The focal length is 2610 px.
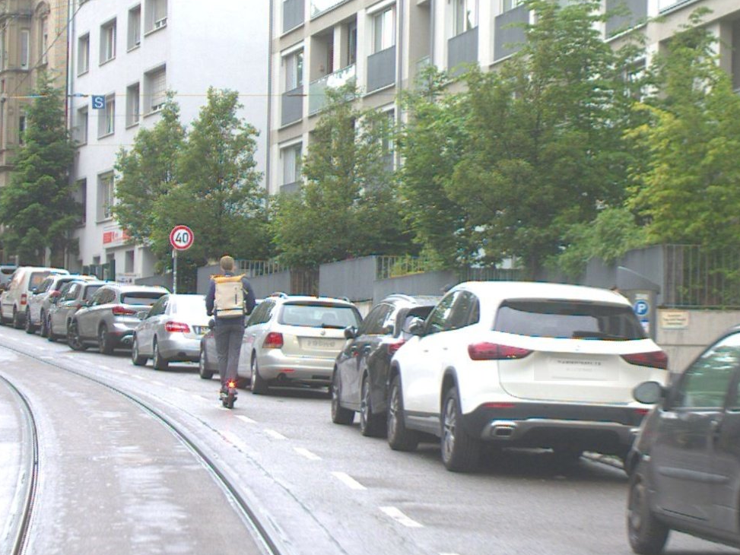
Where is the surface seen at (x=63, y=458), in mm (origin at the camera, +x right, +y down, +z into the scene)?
(-2498, 1465, 21165)

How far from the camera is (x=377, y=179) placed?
56008 mm

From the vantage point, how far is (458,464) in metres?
21.6

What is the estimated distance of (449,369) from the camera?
22964 mm

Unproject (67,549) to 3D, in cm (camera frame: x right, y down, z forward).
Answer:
(-163, 145, 1394)

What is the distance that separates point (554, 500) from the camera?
18506mm

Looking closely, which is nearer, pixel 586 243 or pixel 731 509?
pixel 731 509

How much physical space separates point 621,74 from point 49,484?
25.6m

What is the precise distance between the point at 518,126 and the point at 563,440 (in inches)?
825

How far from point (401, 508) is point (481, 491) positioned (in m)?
1.99

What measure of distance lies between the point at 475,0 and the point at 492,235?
18878mm

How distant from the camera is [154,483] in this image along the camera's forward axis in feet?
60.9

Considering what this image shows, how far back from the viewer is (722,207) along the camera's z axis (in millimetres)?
36755

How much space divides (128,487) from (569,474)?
4660 millimetres

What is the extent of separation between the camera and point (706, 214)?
36698 mm

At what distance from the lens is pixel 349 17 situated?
74.2 m

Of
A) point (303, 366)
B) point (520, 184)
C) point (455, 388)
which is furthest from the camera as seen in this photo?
point (520, 184)

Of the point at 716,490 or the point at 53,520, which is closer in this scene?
the point at 716,490

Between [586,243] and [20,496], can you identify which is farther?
[586,243]

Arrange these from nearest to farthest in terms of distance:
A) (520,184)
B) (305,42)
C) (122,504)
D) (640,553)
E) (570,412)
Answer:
(640,553), (122,504), (570,412), (520,184), (305,42)

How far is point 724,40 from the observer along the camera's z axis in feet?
143

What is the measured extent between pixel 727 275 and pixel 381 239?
68.4 ft

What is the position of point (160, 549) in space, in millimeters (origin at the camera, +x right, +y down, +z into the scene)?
(-1177, 1516, 14580)
